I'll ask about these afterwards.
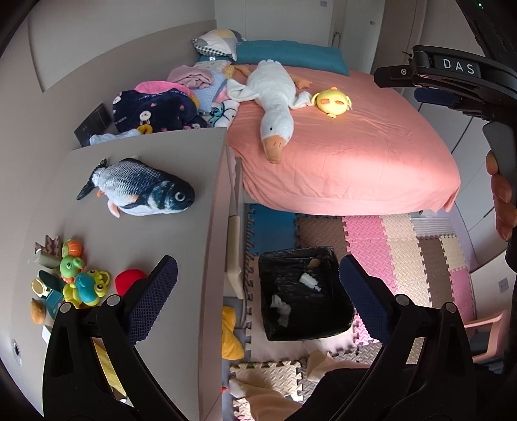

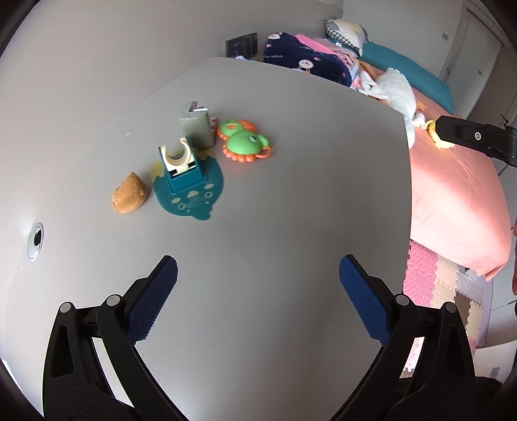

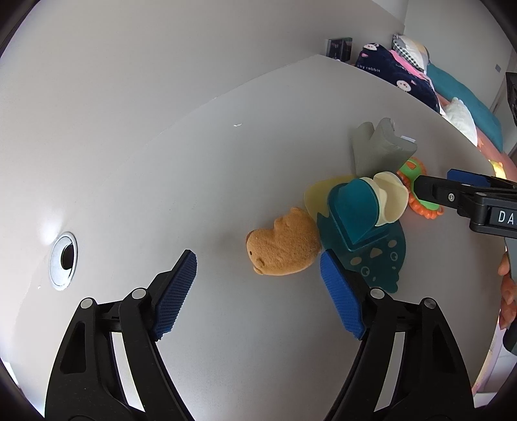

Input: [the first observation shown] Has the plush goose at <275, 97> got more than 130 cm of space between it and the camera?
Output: no
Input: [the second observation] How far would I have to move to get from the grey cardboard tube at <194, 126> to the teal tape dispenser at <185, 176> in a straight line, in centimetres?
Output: Estimated: 5 cm.
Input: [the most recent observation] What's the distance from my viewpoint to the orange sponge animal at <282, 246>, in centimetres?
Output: Depth: 11 cm.
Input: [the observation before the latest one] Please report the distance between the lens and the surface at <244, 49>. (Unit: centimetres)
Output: 49 cm.
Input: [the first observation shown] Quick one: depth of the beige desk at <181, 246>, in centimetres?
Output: It's roughly 23 cm from the lens.
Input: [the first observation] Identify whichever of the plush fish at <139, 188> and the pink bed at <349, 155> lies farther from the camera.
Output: I think the pink bed.
